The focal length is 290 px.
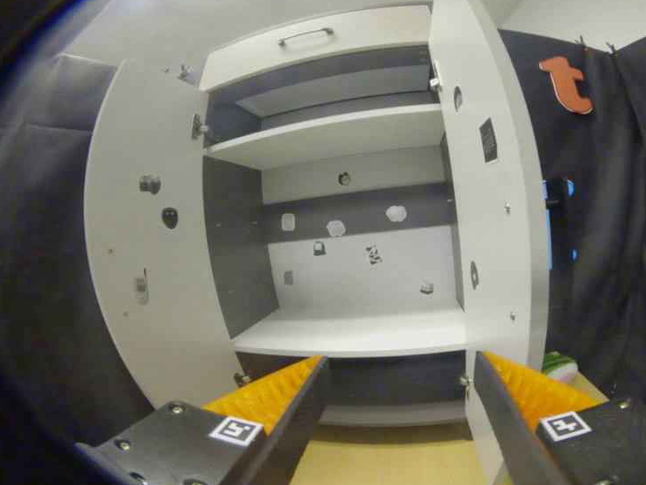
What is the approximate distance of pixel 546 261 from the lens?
0.147 metres

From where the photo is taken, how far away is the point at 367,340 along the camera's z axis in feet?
1.753

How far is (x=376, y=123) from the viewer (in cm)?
47.5

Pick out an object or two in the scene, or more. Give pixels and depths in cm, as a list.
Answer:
- cabinet (355,208): 75.3 cm

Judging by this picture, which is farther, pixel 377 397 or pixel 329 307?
pixel 329 307

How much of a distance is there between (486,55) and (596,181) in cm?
84.6

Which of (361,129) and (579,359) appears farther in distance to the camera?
(579,359)

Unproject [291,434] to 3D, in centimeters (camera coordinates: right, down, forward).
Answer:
(-1.8, 8.0, 8.4)

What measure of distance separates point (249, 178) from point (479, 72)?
653 millimetres

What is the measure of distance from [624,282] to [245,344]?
4.017ft

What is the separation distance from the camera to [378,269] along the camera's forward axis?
0.756 metres

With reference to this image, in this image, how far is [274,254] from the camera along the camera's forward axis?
830 mm

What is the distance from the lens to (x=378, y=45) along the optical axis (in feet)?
1.317

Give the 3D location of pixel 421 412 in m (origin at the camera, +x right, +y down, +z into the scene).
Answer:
(0.193, 0.441, 0.509)

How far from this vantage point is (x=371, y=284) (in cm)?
76.7

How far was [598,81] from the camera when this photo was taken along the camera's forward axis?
0.473 m

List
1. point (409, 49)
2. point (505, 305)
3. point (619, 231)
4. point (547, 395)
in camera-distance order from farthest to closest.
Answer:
1. point (619, 231)
2. point (409, 49)
3. point (505, 305)
4. point (547, 395)

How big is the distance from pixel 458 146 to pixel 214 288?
51.8 cm
